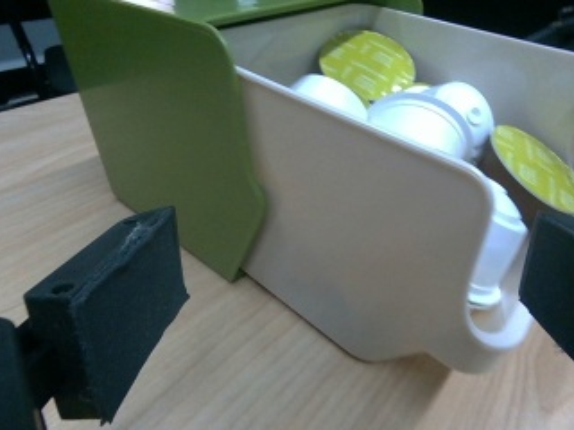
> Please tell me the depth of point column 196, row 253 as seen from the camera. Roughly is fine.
22 cm
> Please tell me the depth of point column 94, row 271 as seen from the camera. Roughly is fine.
7 cm
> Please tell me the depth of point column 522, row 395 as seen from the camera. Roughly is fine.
16 cm
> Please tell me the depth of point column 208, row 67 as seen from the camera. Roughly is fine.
14 cm
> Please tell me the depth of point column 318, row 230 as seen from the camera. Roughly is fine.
15 cm
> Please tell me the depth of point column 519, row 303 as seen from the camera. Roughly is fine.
13 cm
